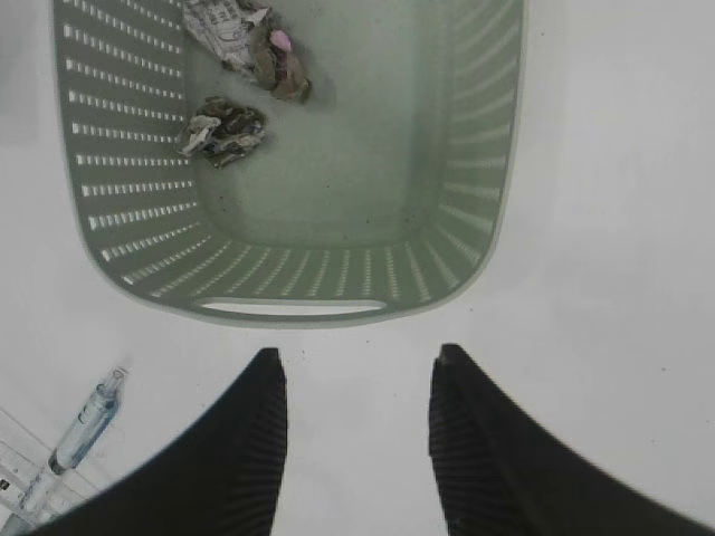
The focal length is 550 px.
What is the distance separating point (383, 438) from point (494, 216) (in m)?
0.155

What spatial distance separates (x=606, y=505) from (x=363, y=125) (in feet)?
0.756

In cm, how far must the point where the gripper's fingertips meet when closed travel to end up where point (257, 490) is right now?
3.6

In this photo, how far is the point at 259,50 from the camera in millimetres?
247

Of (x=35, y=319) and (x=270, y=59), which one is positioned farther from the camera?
(x=35, y=319)

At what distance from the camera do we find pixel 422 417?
0.289 meters

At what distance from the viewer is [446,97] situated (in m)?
0.267

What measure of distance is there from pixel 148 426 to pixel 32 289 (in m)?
0.095

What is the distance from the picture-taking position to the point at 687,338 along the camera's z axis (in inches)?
10.91

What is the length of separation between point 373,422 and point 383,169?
5.25 inches

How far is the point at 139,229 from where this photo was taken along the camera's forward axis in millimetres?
226

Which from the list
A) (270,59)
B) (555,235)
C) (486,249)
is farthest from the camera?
(555,235)

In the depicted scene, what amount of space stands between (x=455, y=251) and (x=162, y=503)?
170mm

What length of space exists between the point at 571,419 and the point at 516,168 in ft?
0.433

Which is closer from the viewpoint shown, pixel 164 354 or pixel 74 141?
pixel 74 141

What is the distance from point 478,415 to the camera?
0.286ft

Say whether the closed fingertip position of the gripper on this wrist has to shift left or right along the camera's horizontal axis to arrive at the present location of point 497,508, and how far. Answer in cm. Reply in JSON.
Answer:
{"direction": "right", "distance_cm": 1.9}

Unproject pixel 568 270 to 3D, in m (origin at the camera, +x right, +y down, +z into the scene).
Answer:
(0.105, 0.012, 0.277)

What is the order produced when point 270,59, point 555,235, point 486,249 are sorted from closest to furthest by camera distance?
point 486,249, point 270,59, point 555,235

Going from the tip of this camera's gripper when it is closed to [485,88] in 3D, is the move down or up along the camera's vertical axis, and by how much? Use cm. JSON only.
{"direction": "up", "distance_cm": 8.9}

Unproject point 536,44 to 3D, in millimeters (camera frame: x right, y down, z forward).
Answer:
(86, -98, 267)

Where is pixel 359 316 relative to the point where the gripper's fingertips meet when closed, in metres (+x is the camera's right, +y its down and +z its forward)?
(0.001, -0.002, 0.065)

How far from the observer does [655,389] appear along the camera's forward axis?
280mm

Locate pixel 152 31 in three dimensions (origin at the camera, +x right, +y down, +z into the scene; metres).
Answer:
(-0.091, -0.095, 0.243)

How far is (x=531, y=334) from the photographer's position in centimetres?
28.1

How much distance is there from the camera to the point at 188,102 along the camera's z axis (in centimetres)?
27.2
